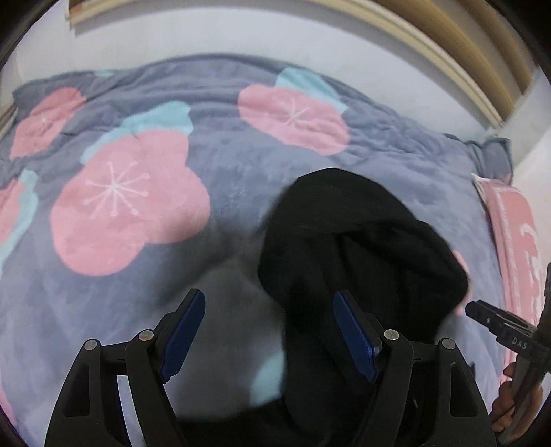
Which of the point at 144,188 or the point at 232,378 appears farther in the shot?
the point at 144,188

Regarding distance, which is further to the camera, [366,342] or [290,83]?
[290,83]

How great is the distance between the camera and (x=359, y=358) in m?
0.069

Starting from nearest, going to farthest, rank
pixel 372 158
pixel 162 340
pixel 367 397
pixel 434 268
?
pixel 162 340, pixel 367 397, pixel 434 268, pixel 372 158

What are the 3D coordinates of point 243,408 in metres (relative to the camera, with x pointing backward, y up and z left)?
(-0.148, -0.162, 0.026)

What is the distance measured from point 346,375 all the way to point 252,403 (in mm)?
93

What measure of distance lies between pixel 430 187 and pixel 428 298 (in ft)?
0.917

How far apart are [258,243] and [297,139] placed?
0.647 ft

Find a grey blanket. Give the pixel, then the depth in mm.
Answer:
[220,158], 264 mm

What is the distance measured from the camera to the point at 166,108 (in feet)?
0.922

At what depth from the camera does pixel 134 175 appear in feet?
0.724

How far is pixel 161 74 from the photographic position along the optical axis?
0.996 feet

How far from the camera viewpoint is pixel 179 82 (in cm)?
30.3

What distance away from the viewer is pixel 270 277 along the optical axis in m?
0.165

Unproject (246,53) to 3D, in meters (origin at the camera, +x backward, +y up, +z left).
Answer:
(-0.342, 0.401, 0.056)

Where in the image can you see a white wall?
[240,31]

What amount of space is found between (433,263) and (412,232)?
59 mm

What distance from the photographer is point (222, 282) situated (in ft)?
0.686

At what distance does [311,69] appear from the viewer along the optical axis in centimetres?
38.5
